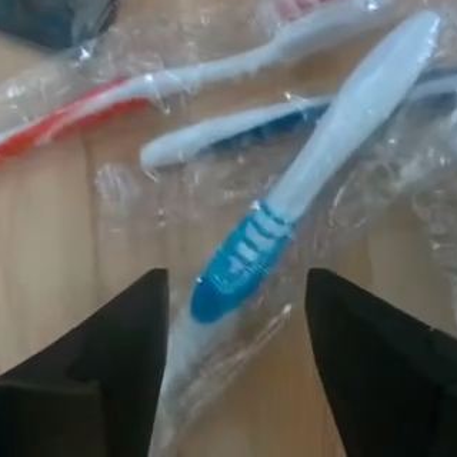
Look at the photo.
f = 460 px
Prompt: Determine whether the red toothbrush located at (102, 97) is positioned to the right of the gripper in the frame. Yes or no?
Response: no

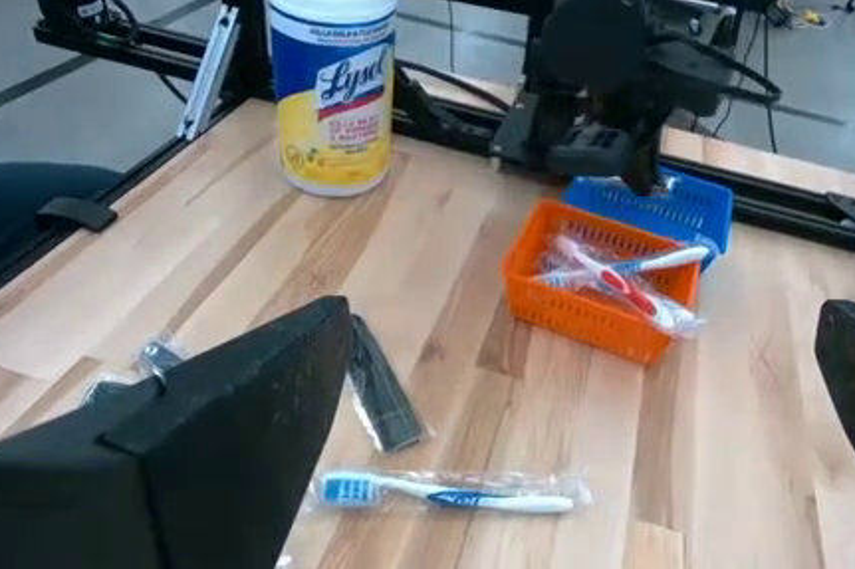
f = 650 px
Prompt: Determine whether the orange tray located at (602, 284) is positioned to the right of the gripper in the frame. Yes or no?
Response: yes

